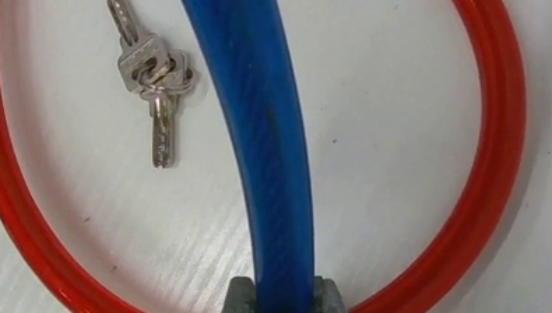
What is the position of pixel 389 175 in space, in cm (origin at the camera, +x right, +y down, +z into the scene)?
(3.5, 0.6, 18.8)

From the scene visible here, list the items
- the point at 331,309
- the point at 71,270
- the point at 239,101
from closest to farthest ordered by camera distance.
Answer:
the point at 239,101, the point at 331,309, the point at 71,270

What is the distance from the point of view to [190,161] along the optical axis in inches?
8.13

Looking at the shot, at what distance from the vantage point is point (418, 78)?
0.193 metres

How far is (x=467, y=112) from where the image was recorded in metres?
0.186

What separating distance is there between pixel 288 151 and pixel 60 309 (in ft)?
0.472

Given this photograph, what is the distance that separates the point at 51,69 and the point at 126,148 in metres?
0.045

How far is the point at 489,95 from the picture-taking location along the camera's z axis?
17.8cm

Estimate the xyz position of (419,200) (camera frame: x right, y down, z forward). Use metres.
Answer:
(0.044, 0.014, 0.183)

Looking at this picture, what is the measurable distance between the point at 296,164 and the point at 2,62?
0.582 ft

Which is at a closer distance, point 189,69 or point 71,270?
point 71,270

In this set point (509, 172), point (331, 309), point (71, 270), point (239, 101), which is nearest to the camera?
point (239, 101)

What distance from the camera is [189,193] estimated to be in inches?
8.03

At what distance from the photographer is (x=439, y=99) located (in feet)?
0.621

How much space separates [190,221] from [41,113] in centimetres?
7.3

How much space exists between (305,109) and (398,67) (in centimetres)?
3.3

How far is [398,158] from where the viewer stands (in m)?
0.188

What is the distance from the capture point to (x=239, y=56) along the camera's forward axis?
0.086 meters

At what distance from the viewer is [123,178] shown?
21.2 cm

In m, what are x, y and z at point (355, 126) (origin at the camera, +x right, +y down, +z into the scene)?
(0.026, -0.009, 0.194)

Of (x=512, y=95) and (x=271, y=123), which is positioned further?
(x=512, y=95)

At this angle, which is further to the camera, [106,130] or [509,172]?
[106,130]

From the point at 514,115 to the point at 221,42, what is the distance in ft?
0.382
